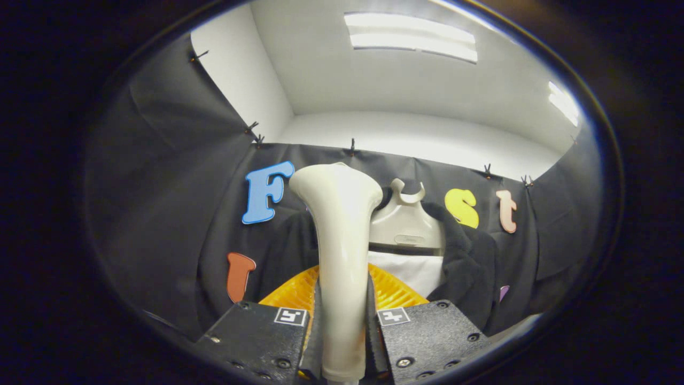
Question: How far does the spot at pixel x=473, y=278 sit from the spot at pixel x=470, y=256? Say it as you would aloud.
Answer: Four centimetres

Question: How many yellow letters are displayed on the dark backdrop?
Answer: One yellow letter.

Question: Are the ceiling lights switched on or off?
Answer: Switched on.

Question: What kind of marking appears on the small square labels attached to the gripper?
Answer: The labels bear black-and-white geometric patterns resembling fiducial markers.

Question: Give the depth of the spot at pixel x=470, y=256 relative to the camera. Say it as you would aloud.
Answer: Eighteen centimetres

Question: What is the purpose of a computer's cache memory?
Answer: Cache memory stores frequently used data and instructions so that the processor can access them quickly.

